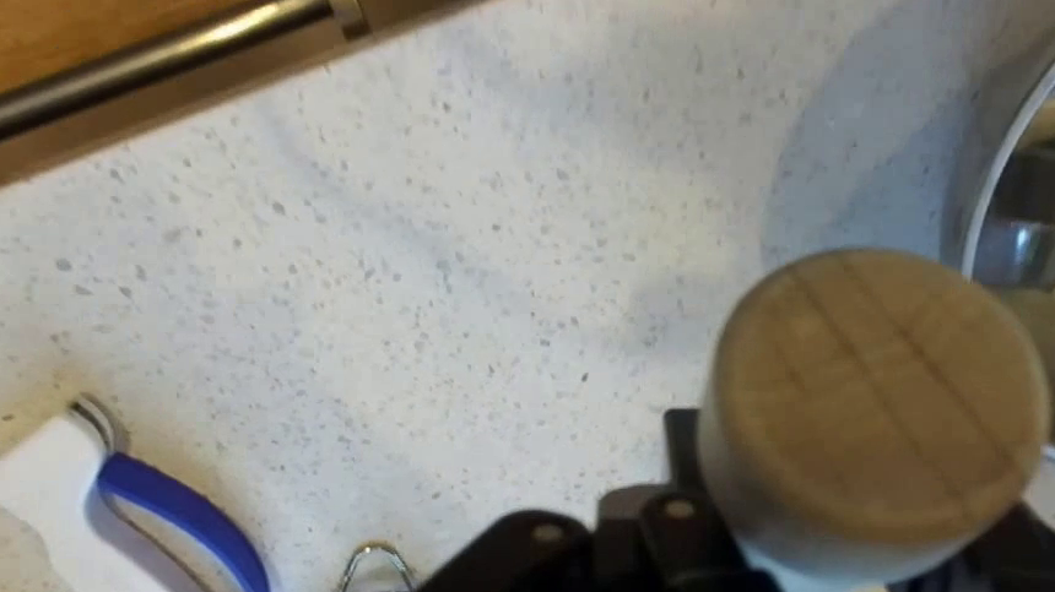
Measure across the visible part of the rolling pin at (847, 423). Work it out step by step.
True span: about 4.6 cm
Opposite edges: (717, 504), (1018, 319)
Span in pixels = sqrt((1018 - 717)^2 + (504 - 319)^2) = 353 px
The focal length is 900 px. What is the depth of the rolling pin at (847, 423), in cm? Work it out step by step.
Distance = focal length * true span / span in pixels = 900 * 4.6 / 353 = 11.7 cm
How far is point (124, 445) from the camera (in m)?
0.34
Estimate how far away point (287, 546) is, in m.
0.38
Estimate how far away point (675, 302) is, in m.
0.37
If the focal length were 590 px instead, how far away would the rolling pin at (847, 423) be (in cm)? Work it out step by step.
Distance = focal length * true span / span in pixels = 590 * 4.6 / 353 = 7.7 cm
